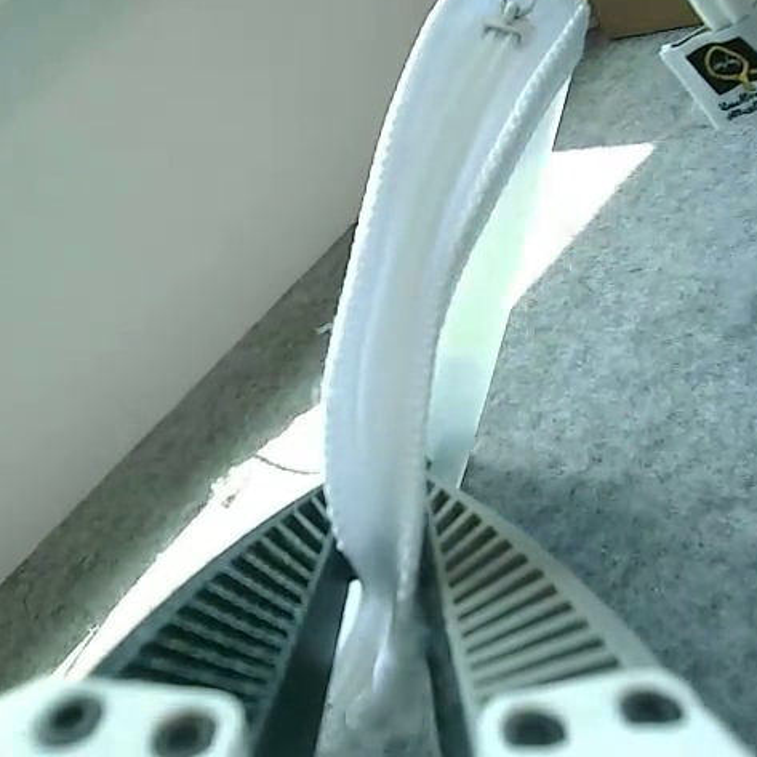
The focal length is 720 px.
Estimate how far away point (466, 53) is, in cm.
11.0
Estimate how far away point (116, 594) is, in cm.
37.6
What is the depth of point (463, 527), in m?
0.111
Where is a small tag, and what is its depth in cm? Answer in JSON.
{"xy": [740, 69], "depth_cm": 17.5}
